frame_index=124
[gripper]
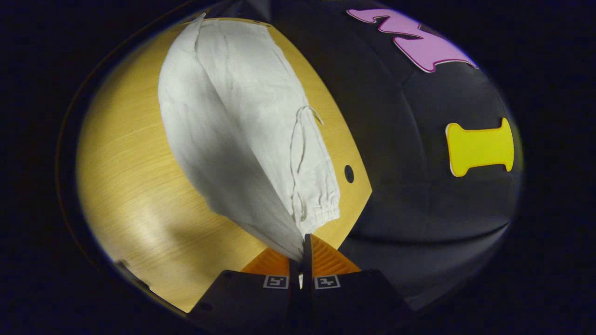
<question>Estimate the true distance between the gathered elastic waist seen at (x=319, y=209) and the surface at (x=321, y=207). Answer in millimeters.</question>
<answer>~9 mm</answer>
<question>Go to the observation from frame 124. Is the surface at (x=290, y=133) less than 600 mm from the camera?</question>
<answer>yes</answer>
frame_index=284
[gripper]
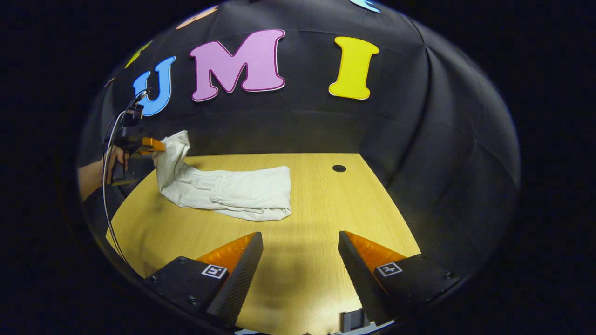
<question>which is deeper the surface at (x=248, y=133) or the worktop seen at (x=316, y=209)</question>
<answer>the surface at (x=248, y=133)</answer>
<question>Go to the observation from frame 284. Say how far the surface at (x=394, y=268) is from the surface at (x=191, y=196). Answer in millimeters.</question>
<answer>~575 mm</answer>
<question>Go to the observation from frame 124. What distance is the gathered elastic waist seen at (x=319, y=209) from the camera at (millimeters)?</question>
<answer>~252 mm</answer>
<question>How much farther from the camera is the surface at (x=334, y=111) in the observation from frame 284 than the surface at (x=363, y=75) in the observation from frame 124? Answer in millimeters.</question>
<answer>199 mm</answer>
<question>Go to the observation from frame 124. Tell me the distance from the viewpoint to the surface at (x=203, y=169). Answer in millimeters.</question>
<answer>~141 mm</answer>
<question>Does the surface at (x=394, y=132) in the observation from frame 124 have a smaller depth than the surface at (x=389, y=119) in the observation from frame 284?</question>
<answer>yes</answer>
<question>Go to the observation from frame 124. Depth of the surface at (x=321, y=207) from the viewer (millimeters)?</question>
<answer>~258 mm</answer>
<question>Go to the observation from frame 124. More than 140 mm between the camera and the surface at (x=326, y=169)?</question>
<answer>yes</answer>
